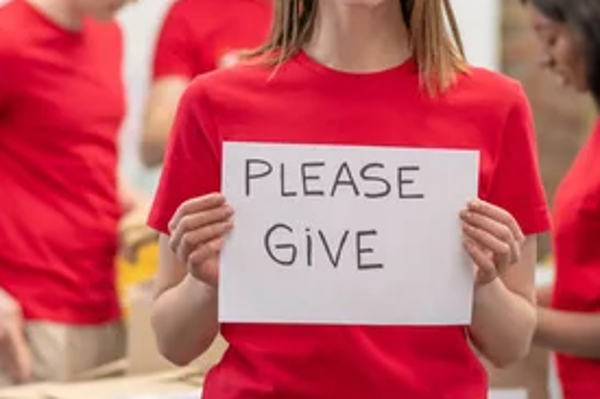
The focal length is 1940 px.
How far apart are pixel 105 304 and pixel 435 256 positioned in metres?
1.75

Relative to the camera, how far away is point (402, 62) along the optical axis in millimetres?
2007

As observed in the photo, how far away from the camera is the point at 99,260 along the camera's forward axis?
11.8 ft

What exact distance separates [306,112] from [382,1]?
0.14 m

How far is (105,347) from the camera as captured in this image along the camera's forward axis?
362 cm

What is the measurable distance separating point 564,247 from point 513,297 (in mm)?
785

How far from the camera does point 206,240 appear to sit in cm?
193

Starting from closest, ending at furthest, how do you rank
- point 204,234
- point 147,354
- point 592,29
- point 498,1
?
point 204,234 < point 592,29 < point 147,354 < point 498,1

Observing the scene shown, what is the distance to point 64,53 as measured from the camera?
11.4 feet

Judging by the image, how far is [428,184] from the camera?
6.34 ft

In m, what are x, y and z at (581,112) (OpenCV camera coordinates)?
(1.19, -0.37, 8.19)

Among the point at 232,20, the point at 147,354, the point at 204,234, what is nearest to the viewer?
the point at 204,234

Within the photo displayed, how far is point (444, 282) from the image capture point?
195cm

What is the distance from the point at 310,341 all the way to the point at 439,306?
13cm

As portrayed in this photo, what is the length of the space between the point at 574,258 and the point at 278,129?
92cm

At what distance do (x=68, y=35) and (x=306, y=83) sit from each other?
62.6 inches

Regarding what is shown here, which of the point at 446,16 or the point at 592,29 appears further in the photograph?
the point at 592,29

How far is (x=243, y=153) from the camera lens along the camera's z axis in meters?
1.92

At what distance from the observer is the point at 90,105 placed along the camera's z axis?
350cm

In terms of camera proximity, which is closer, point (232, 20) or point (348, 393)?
point (348, 393)

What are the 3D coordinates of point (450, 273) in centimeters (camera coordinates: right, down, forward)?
(15, 7, 195)

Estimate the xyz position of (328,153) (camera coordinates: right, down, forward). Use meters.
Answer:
(0.03, -0.05, 1.93)
